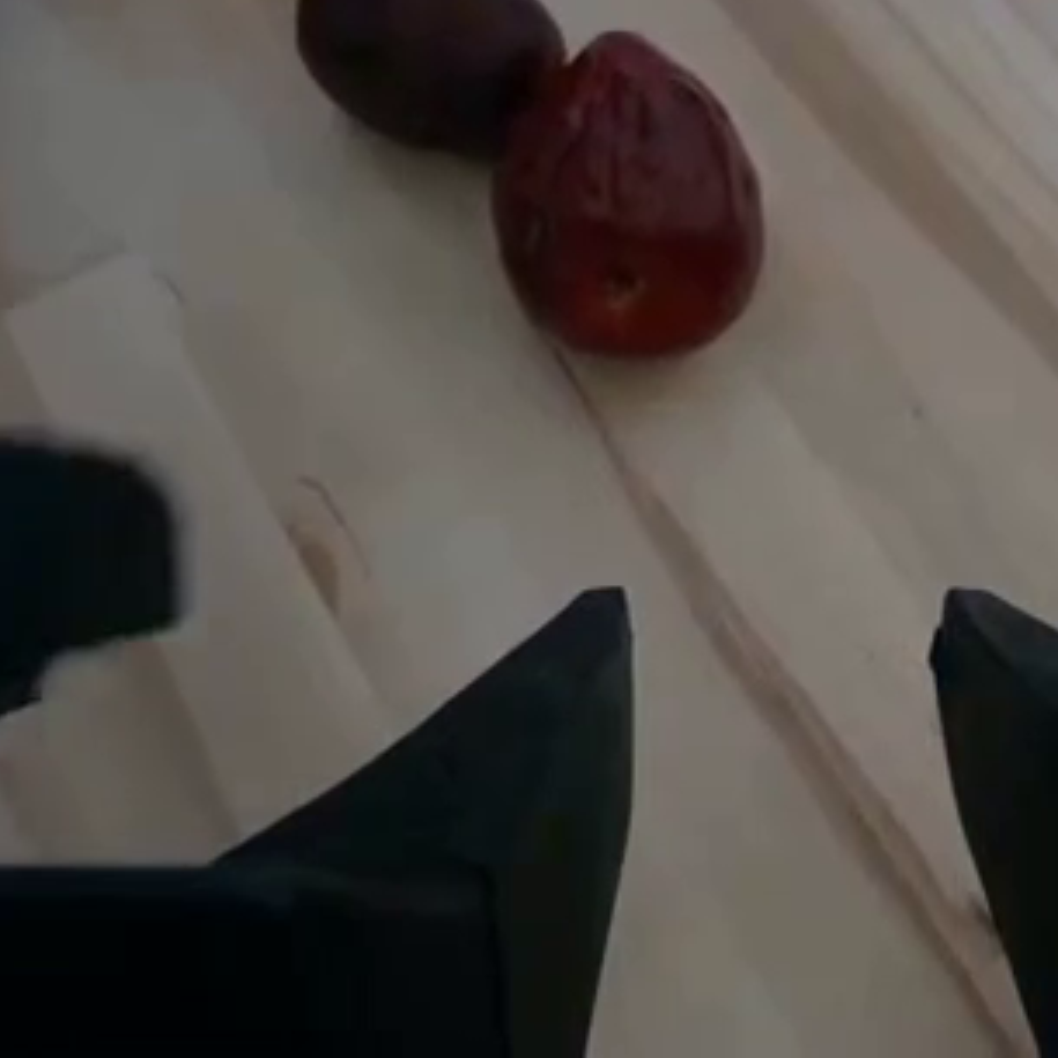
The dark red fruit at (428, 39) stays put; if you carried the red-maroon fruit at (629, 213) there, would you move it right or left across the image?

left

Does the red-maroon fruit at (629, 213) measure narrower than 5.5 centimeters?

no

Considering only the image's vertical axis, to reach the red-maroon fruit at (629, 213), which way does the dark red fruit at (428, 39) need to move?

down

